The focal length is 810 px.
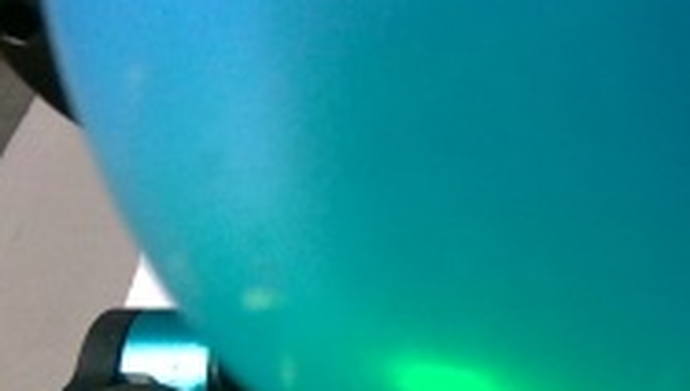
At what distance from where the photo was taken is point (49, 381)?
43.80 inches

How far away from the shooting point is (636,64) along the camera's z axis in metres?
0.04

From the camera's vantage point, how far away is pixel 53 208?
4.377 ft

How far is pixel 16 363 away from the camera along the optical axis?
1.14m

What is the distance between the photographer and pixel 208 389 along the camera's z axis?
0.08 metres

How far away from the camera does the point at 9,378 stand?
1.13 m
